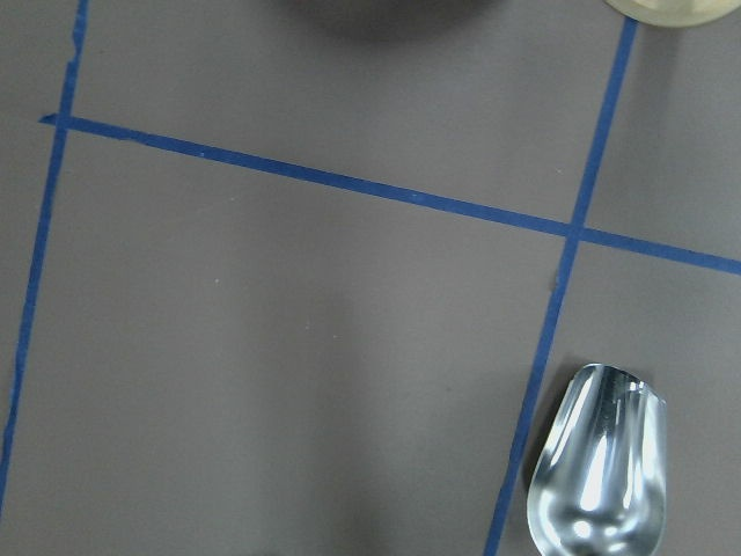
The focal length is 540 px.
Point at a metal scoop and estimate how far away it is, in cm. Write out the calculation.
Pixel: (598, 487)
Opposite edges: (540, 459), (665, 459)
Apparent size = 665 - 540 = 125 px
Real size: about 9.5 cm
Distance from the camera = focal length * real size / apparent size = 540 * 9.5 / 125 = 41.0 cm
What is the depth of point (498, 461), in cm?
41.1
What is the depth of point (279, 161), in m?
0.404
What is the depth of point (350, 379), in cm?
41.4
